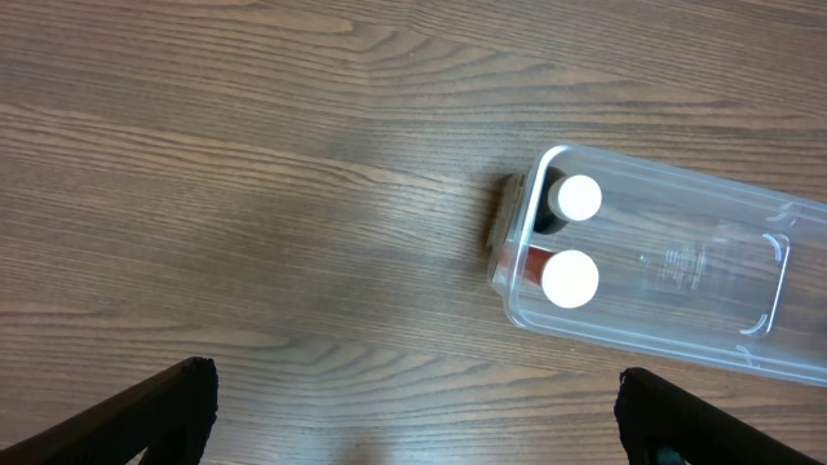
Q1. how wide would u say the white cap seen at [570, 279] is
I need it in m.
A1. About 0.03 meters.

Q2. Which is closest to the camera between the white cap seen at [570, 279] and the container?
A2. The white cap.

